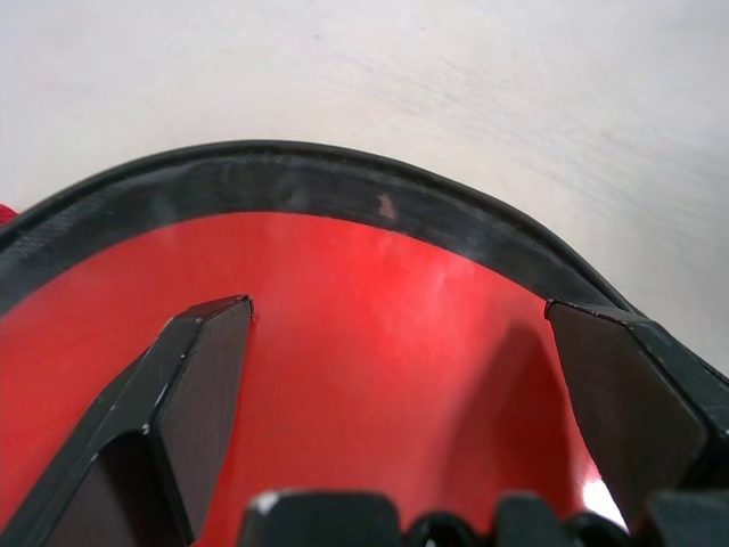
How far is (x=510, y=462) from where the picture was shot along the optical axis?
0.311 feet

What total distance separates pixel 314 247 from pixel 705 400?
0.086m

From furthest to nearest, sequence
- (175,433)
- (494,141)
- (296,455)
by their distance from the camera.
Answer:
1. (494,141)
2. (296,455)
3. (175,433)

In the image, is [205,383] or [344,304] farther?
[344,304]

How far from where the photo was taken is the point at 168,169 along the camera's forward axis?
0.123 metres

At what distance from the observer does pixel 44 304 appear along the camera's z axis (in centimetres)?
11.0

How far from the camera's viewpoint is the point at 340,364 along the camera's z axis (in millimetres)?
104

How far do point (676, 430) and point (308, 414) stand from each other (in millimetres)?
67

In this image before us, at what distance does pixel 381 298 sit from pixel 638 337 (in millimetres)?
57

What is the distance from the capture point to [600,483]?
0.092 meters

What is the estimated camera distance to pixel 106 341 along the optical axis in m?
0.106

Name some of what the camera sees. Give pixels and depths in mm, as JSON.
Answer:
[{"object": "table tennis paddle", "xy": [376, 342], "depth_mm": 107}]

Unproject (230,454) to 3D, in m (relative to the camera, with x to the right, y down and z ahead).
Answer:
(-0.028, 0.037, 0.092)

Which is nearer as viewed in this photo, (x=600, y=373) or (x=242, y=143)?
(x=600, y=373)

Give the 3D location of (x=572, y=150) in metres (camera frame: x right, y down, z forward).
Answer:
(0.069, -0.041, 0.148)

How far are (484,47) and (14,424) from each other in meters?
0.187

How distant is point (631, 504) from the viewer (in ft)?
0.234

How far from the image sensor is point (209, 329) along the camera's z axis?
0.251 ft
